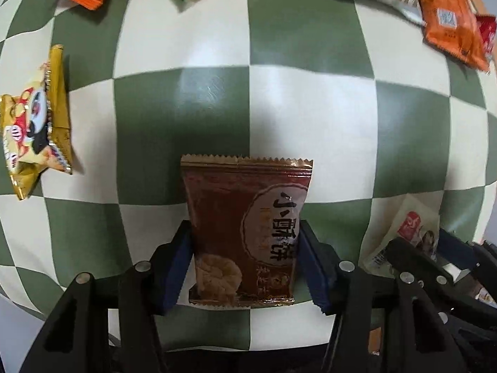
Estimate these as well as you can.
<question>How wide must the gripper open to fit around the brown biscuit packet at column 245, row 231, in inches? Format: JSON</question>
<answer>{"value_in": 2.0}</answer>
